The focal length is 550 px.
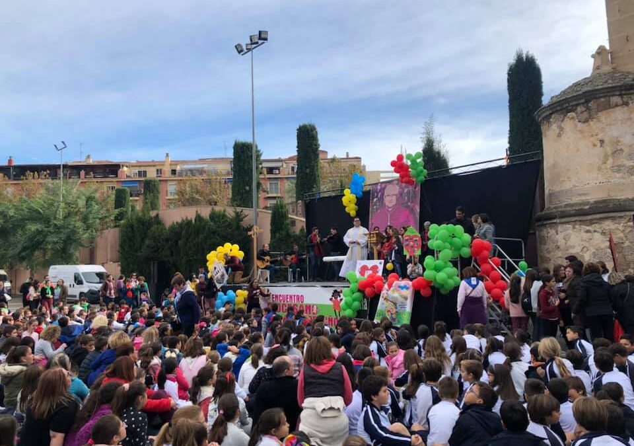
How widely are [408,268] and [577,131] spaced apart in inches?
181

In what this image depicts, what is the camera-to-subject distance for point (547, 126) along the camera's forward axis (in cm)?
1246

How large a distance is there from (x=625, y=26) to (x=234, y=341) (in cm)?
1138

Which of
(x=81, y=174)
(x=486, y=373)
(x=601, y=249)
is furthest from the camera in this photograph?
(x=81, y=174)

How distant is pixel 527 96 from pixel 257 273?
49.0ft

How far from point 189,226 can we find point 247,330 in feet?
66.6

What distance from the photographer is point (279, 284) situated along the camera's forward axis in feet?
55.5

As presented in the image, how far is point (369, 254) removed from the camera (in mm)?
15281

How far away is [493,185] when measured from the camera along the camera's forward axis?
1372 centimetres

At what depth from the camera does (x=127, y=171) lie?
74812 mm

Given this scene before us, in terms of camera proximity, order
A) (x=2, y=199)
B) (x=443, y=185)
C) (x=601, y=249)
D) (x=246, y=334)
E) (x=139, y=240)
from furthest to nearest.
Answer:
(x=2, y=199) > (x=139, y=240) > (x=443, y=185) > (x=601, y=249) > (x=246, y=334)

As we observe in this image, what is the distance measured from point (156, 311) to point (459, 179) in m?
8.24

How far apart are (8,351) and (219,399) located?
156 inches

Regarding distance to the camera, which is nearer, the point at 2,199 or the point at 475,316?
the point at 475,316

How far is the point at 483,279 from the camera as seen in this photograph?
36.7ft

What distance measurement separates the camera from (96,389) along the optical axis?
452 centimetres

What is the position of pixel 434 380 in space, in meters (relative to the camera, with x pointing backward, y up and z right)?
(-4.91, -1.40, 1.05)

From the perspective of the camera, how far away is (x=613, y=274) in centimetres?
1087

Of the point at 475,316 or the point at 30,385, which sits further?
the point at 475,316

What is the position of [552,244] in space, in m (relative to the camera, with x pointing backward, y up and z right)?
(-12.18, -0.48, 5.18)

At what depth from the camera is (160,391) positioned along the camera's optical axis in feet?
16.5

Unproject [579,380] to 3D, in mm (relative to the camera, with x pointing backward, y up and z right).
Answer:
(-4637, -1315, 2197)
